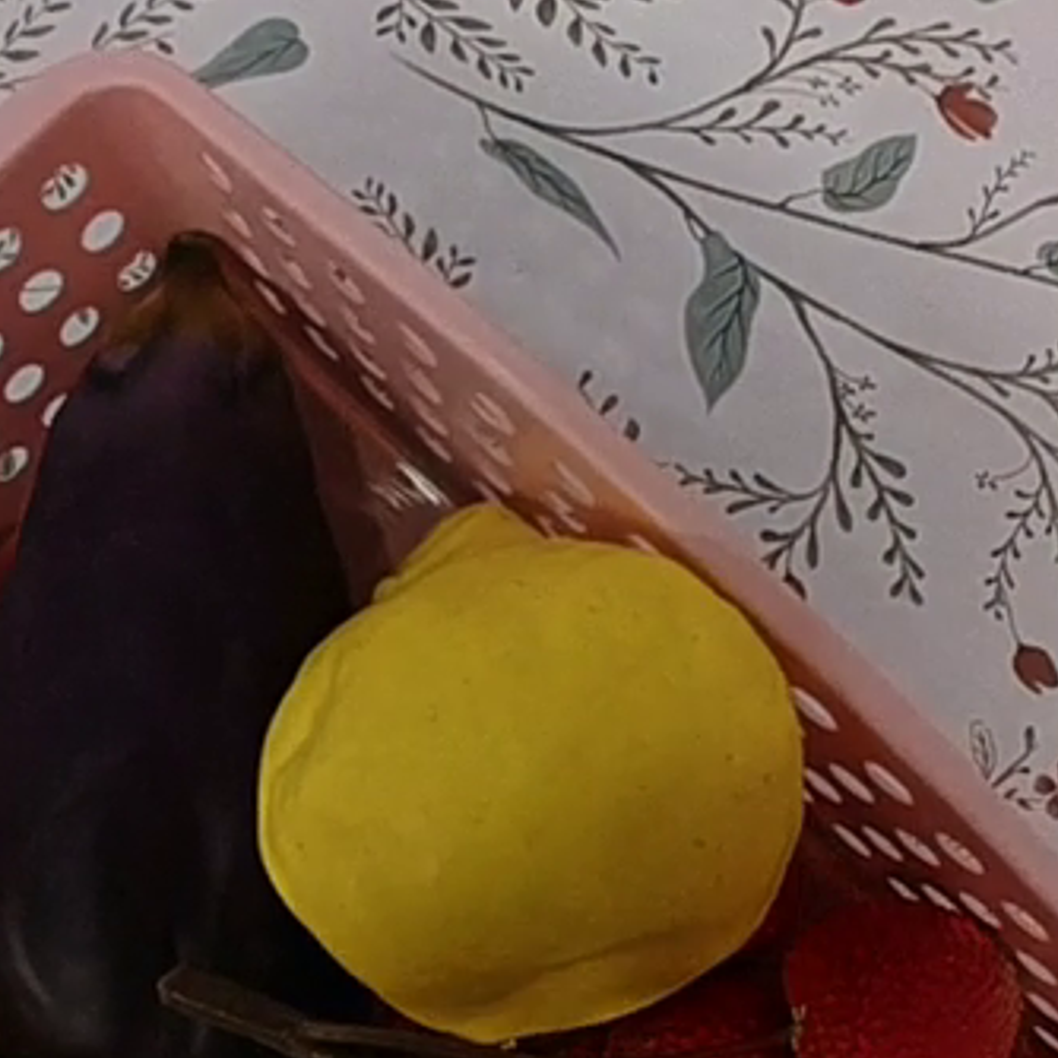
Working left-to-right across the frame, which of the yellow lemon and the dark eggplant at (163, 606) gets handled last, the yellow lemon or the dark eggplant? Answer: The yellow lemon
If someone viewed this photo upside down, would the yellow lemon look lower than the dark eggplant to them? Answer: No
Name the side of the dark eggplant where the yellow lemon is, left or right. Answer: Right
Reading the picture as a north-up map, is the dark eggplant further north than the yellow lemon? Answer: Yes
